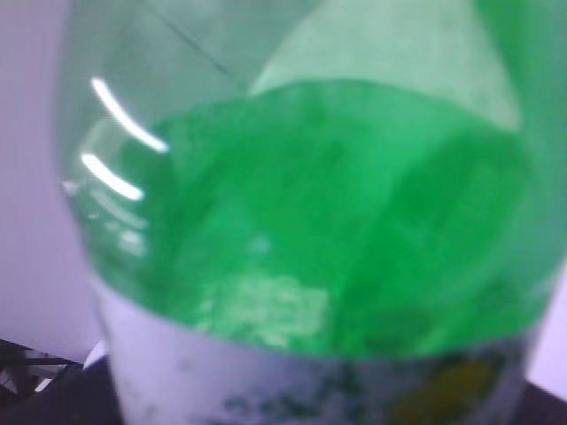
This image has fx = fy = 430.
Of the spot at (19, 197) and the spot at (39, 358), the one nearer the lens is the spot at (19, 197).
Given the spot at (15, 199) and the spot at (532, 392), the farther one from the lens is the spot at (15, 199).
Along the depth axis, the spot at (59, 234) lies beyond the spot at (55, 405) by 34 cm.
The estimated distance from the spot at (59, 234) to the spot at (55, 405) is 38 cm.
The spot at (4, 191) appears at a camera distance of 37 cm.
Taking depth into account, the spot at (532, 392) and the spot at (4, 191) are 41 cm apart.
The Euclidean distance from the spot at (39, 358) to the spot at (19, 197) measures 21 cm.
